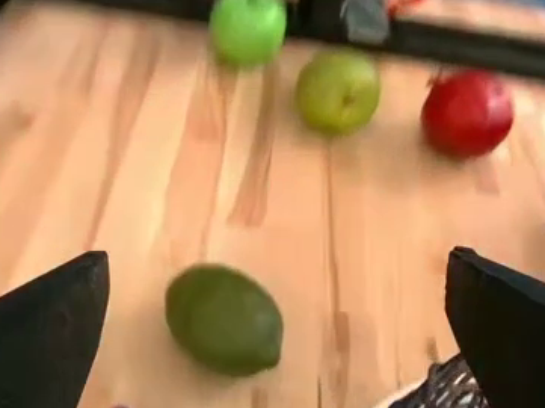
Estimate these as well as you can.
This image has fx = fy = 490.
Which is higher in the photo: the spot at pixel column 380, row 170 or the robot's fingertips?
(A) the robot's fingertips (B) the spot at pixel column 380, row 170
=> B
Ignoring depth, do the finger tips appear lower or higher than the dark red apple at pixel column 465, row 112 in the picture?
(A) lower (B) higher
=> A
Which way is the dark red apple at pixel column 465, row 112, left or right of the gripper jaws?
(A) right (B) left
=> A
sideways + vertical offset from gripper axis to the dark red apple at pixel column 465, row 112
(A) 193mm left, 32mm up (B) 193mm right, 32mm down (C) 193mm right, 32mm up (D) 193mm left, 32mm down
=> B
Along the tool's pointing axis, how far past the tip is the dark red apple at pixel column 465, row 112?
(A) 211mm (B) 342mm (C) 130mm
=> B
